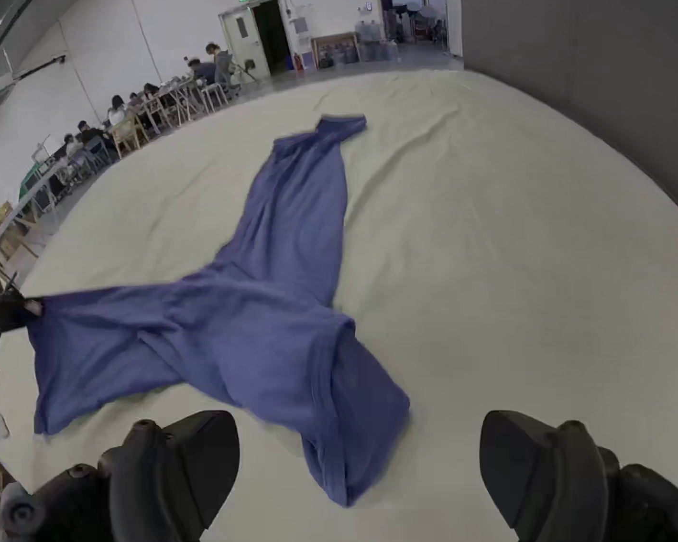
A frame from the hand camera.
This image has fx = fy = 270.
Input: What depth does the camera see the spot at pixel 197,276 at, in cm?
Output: Roughly 29.3cm
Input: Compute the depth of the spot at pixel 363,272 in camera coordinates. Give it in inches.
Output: Roughly 10.2in
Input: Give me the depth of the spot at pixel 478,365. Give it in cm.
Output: Roughly 18.0cm
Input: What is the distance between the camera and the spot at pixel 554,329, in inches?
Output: Roughly 7.1in
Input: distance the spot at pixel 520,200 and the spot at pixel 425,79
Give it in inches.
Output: Roughly 31.6in
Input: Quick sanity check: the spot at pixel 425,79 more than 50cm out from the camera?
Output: Yep
